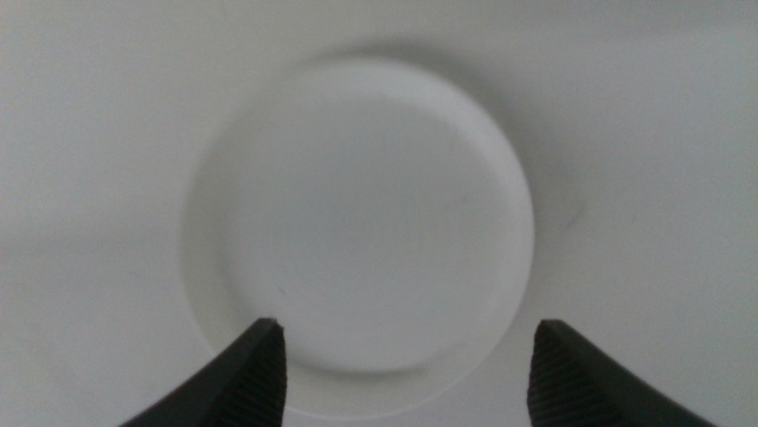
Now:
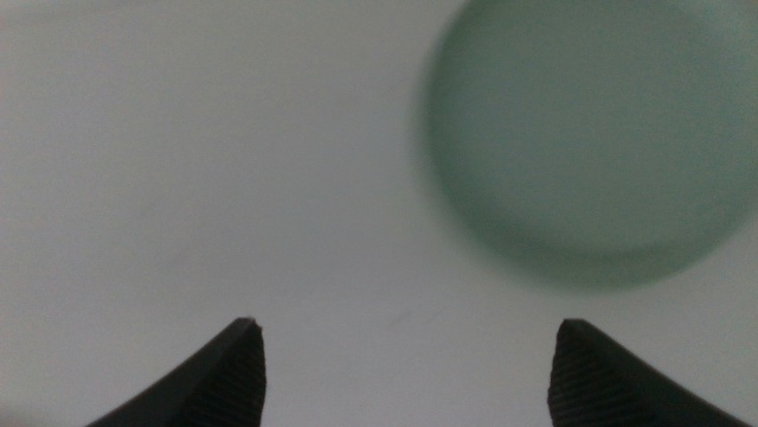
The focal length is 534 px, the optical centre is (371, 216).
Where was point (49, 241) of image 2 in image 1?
out of view
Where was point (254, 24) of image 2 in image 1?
out of view
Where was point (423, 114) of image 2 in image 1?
out of view
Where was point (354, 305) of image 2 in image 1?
out of view
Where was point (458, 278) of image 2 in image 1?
out of view
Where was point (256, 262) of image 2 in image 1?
out of view
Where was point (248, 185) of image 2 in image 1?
out of view
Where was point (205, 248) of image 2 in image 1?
out of view
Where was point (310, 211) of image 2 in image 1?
out of view
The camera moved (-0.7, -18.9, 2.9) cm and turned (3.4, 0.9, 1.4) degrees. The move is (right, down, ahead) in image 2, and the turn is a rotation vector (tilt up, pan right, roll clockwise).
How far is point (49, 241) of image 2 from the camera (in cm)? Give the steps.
In image 1: out of view, so can't triangulate
Depth by eye ~ 32.9 cm
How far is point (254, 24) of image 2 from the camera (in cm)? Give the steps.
In image 1: out of view, so can't triangulate
Depth by eye ~ 33.3 cm
